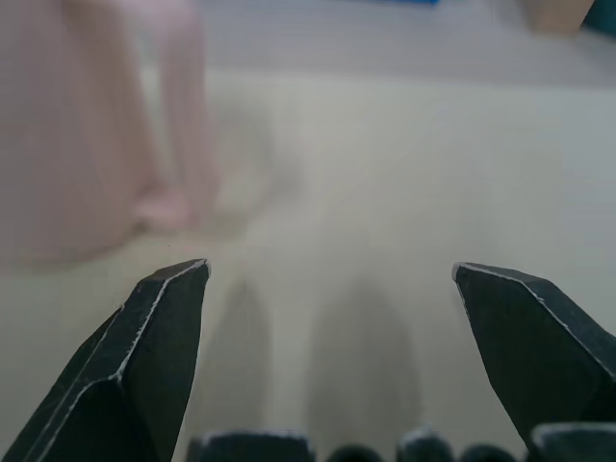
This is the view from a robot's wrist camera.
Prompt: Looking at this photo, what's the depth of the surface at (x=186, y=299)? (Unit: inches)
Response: 3 inches or so.

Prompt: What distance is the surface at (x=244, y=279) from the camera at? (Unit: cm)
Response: The camera is 14 centimetres from the surface at (x=244, y=279).

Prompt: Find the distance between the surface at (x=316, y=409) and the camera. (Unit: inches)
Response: Roughly 4 inches.

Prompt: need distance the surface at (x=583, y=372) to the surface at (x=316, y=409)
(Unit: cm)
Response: Approximately 7 centimetres.

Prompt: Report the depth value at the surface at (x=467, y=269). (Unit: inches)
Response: The camera is 4 inches from the surface at (x=467, y=269).

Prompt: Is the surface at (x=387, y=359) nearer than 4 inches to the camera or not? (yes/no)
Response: No

